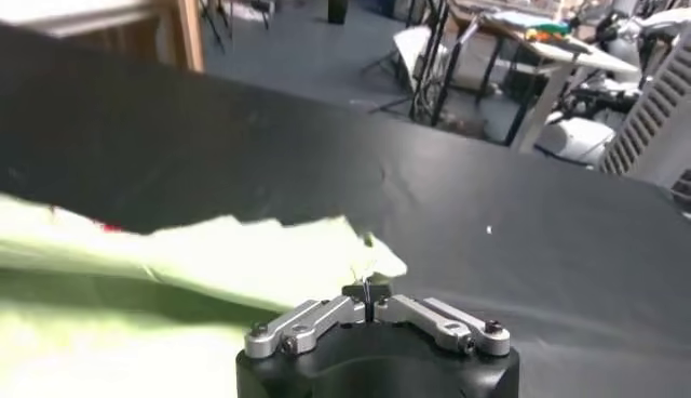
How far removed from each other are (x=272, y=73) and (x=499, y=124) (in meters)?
1.90

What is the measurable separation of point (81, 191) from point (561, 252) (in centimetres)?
46.7

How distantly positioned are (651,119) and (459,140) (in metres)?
0.83

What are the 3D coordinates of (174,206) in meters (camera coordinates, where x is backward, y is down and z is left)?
(-0.323, 0.001, 0.159)

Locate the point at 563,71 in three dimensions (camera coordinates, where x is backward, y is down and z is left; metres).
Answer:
(-1.326, -0.499, -0.812)

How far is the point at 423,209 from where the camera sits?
1.250 feet

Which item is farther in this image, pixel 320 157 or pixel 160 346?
pixel 320 157

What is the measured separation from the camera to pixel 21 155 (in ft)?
1.13

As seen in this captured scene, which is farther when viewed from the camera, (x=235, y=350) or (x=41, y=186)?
(x=41, y=186)

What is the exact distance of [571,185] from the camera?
0.48 m

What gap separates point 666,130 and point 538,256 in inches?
33.15

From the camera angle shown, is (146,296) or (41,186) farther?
(41,186)

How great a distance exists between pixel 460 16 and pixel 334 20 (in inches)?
135.23

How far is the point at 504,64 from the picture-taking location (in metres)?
3.61

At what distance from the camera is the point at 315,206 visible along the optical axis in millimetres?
355

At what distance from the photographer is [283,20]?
4.47 metres

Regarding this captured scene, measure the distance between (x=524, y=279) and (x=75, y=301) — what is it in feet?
1.15

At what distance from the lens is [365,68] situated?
3394mm

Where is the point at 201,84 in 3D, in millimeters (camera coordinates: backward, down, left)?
(-534, -180, 221)

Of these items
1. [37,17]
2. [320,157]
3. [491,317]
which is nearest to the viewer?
[491,317]

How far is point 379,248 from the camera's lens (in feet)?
1.05

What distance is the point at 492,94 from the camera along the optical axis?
341.8cm

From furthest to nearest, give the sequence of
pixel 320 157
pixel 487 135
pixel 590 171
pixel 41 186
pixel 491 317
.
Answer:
pixel 487 135
pixel 590 171
pixel 320 157
pixel 41 186
pixel 491 317
